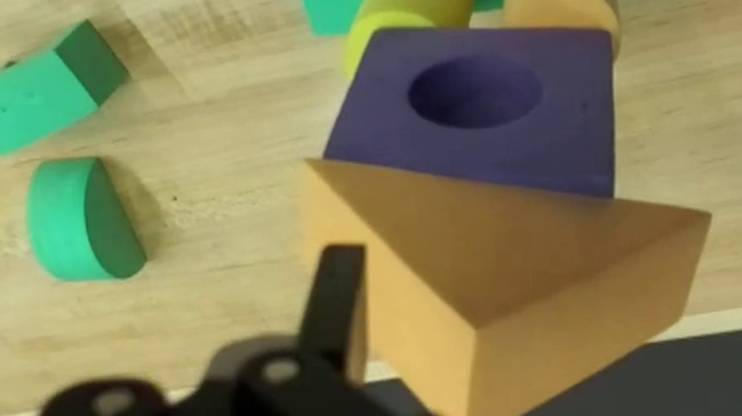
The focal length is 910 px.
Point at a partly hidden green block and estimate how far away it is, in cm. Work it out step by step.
Pixel: (49, 88)
Edge pixels: (24, 60), (62, 128)
Size in pixels = sqrt((62 - 24)^2 + (128 - 60)^2) = 78 px
Physical size ≈ 3.8 cm
Distance from the camera = focal length * physical size / size in pixels = 910 * 3.8 / 78 = 44.3 cm
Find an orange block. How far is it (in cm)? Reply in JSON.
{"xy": [530, 281], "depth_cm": 19.7}
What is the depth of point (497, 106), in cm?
27.0
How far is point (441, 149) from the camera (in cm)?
23.3
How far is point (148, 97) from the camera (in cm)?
49.8
